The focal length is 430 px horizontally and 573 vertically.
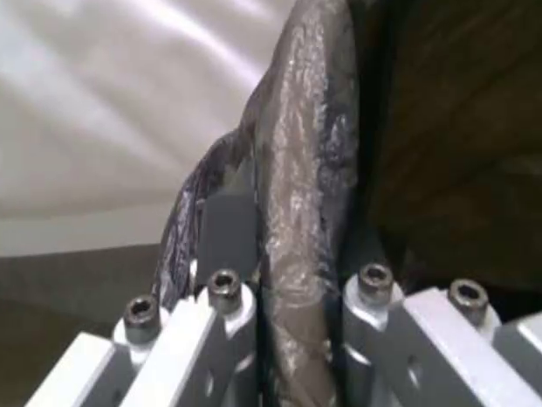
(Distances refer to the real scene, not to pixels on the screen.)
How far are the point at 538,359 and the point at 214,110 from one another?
0.759ft

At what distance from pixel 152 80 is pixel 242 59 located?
0.060m

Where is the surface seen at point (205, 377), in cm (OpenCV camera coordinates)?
(-1.3, 2.5, 8.3)

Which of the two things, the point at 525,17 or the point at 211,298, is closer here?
the point at 211,298

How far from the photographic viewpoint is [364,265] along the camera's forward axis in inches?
4.15

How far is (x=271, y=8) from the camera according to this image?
0.273m

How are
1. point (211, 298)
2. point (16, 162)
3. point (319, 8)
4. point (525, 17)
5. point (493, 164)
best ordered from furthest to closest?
point (16, 162) > point (493, 164) > point (525, 17) > point (319, 8) > point (211, 298)

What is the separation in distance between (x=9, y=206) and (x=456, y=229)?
0.950 ft

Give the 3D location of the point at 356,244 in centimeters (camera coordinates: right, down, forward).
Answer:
(2.1, 0.8, 11.1)

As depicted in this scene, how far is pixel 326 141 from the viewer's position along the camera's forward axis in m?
0.110

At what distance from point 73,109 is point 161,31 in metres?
0.070

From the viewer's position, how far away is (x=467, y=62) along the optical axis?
7.17 inches

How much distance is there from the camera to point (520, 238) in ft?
0.746

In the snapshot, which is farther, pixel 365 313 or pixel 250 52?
pixel 250 52

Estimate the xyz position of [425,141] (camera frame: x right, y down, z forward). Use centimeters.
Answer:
(7.2, -2.2, 20.4)

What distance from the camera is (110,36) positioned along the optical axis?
25.4 centimetres

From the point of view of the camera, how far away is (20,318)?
0.575 meters

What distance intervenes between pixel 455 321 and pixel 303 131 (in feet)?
0.157

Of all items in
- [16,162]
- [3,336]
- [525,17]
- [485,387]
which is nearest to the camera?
[485,387]

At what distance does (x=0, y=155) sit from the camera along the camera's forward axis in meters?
0.269

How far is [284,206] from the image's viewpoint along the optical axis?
0.105 m

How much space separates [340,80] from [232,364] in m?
0.061

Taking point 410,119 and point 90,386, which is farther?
point 410,119
